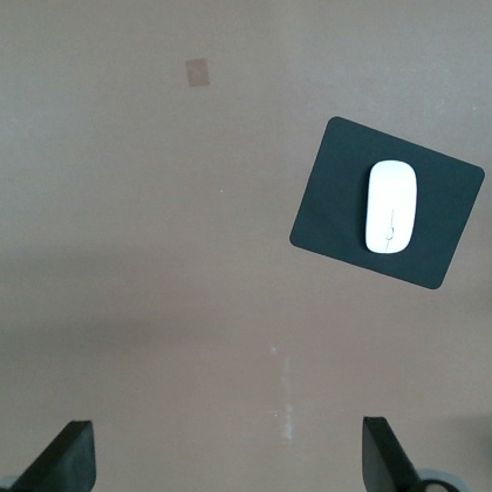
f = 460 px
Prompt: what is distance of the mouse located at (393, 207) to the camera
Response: 550 mm

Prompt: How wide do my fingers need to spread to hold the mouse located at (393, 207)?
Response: 61 mm

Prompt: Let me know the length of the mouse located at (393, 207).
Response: 112 mm

